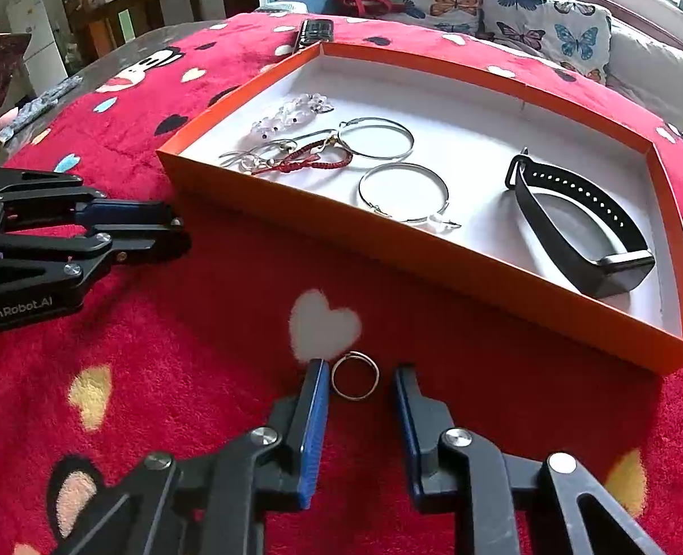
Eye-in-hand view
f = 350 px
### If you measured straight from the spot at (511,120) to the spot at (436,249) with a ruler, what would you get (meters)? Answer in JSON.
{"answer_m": 0.174}

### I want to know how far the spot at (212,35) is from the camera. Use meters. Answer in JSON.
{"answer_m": 0.418}

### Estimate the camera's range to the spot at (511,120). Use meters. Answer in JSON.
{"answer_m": 0.224}

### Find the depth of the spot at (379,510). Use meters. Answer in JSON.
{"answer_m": 0.098}

